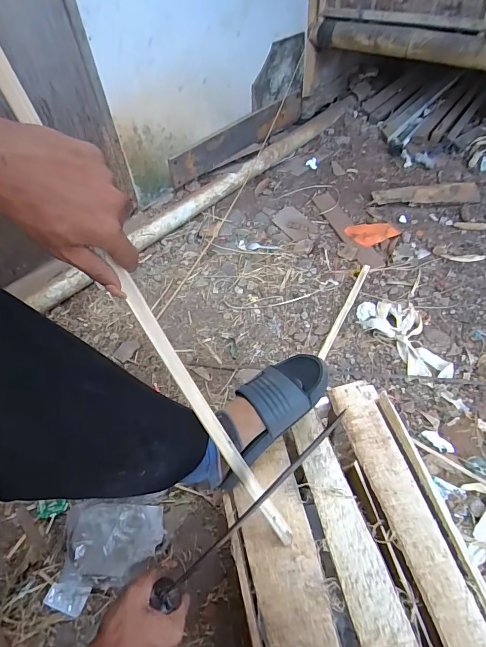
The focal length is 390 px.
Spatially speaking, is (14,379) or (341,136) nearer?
(14,379)

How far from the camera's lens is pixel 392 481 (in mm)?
591

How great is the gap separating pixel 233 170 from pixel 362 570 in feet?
5.555

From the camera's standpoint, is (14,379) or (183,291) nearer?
(14,379)

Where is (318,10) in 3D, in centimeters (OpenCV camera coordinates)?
(37.6, -155.5, 192.2)

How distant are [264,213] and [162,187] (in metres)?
0.459

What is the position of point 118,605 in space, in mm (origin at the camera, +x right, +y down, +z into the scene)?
(-131, 299, 405)

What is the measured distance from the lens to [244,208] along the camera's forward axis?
69.34 inches

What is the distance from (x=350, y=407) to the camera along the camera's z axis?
26.49 inches

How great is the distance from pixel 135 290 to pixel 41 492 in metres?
0.252

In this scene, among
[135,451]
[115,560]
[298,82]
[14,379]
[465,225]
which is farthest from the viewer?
[298,82]

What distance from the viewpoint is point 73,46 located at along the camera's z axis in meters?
1.174

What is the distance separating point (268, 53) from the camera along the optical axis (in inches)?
71.06

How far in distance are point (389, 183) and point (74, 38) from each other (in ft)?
4.512

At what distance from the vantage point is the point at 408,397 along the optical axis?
3.764 feet

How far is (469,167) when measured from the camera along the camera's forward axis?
1884 mm

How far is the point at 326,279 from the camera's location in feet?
4.821

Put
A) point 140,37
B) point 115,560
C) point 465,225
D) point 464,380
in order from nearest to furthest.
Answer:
point 115,560 < point 464,380 < point 140,37 < point 465,225

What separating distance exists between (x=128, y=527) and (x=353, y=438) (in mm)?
635

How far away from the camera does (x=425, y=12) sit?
1672 millimetres

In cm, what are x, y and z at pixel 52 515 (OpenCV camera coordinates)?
(-48.6, 48.9, 97.7)

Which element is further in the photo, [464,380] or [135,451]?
[464,380]

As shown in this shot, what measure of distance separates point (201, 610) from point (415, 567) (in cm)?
54.4
